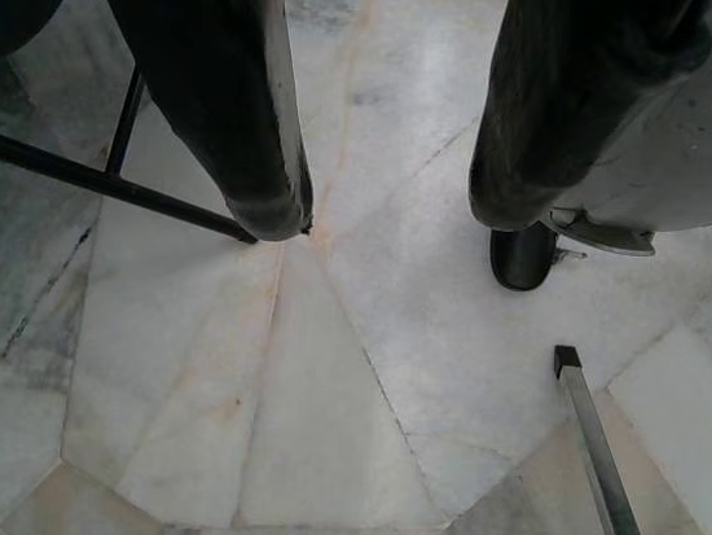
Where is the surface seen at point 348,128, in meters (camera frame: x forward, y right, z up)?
(0.616, -0.008, 0.165)

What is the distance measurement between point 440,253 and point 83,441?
1.531ft

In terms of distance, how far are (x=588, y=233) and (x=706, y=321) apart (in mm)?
307

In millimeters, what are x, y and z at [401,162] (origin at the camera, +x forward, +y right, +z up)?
(605, 54, 123)

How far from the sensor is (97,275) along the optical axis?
0.62m

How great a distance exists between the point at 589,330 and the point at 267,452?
0.38 m

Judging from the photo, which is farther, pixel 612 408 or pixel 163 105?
pixel 612 408

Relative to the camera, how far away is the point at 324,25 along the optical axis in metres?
0.64

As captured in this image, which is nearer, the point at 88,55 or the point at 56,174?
the point at 56,174

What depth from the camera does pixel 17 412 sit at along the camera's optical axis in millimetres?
609

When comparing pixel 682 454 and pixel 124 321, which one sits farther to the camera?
pixel 124 321

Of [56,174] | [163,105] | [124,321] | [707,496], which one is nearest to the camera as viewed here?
[163,105]

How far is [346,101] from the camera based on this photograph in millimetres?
621

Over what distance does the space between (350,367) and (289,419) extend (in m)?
0.09

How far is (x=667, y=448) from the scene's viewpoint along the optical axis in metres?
0.53

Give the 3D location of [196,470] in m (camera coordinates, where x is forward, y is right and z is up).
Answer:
(0.583, -0.180, -0.229)

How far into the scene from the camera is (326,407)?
0.58 meters

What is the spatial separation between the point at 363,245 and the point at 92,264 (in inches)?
12.95

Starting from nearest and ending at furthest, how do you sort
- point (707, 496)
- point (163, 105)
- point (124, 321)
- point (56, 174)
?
1. point (163, 105)
2. point (56, 174)
3. point (707, 496)
4. point (124, 321)

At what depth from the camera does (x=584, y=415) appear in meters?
0.47

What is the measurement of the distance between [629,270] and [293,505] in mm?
450

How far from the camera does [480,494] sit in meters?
0.55

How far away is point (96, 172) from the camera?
449 mm
